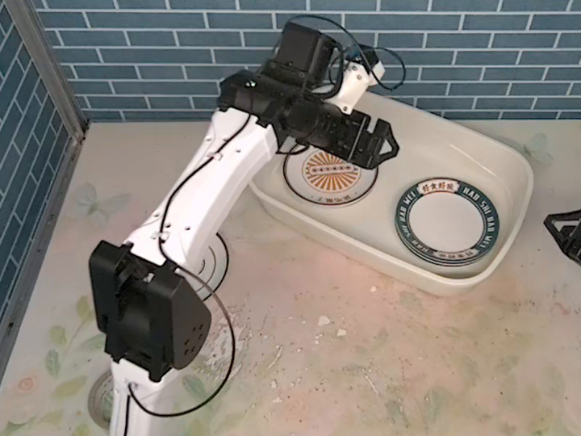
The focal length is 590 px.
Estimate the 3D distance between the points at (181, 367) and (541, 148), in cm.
88.5
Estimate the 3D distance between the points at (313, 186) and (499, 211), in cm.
34.2
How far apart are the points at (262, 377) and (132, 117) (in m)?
0.655
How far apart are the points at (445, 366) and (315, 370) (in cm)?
19.9
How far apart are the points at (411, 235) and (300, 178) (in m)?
0.238
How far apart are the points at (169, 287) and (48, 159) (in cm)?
79.6
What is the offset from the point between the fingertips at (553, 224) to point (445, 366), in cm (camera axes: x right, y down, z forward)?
-12.2, 22.8, 11.7
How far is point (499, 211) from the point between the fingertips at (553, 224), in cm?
28.9
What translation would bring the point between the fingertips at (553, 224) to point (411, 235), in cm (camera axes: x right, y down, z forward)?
-15.9, 3.9, 23.9
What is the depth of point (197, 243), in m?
0.551
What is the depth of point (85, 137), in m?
1.229
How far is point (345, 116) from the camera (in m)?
0.770
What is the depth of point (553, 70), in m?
1.179
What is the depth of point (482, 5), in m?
1.058
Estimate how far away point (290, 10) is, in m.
1.067
